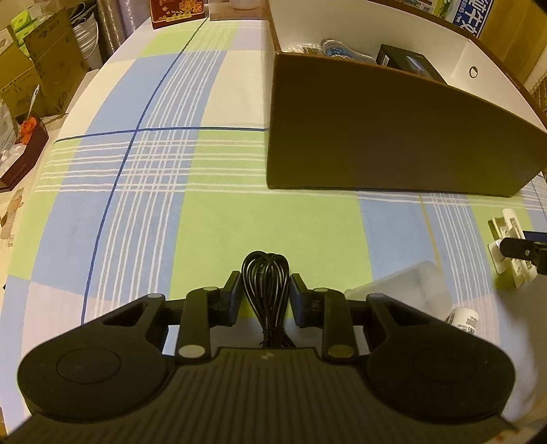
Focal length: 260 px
| pixel x=414, y=364 distance from lens | 4.9 centimeters |
| the checked tablecloth at x=136, y=204 camera range | 19.5 centimeters |
| additional distance pixel x=444, y=81 beyond pixel x=162, y=305 | 15.8 centimeters |
| pixel x=289, y=199 distance from viewpoint | 20.5 centimeters |
| Euclidean pixel x=152, y=19–the checked tablecloth at x=136, y=204 | 41.1 centimeters |
